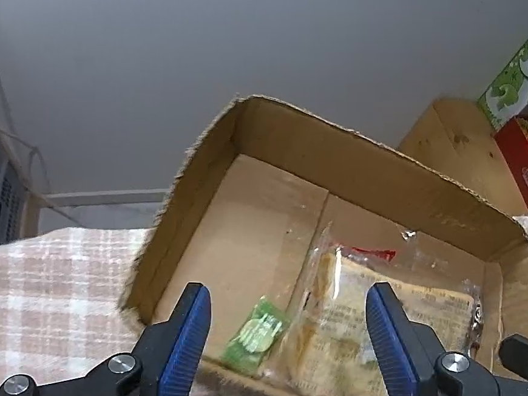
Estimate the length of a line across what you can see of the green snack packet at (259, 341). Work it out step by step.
True size ≈ 2.4 cm
Edges: (240, 328), (271, 350)
Size in the image = √((271 - 240)² + (350 - 328)²) = 38 px
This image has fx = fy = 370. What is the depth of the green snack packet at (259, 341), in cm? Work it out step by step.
Distance from the camera = focal length × true size / size in the image = 370 × 2.4 / 38 = 23.4 cm
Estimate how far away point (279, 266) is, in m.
0.25
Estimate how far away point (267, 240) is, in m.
0.26
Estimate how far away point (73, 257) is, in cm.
21.9
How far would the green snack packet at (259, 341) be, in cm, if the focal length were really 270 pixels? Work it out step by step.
Distance from the camera = focal length × true size / size in the image = 270 × 2.4 / 38 = 17.1 cm
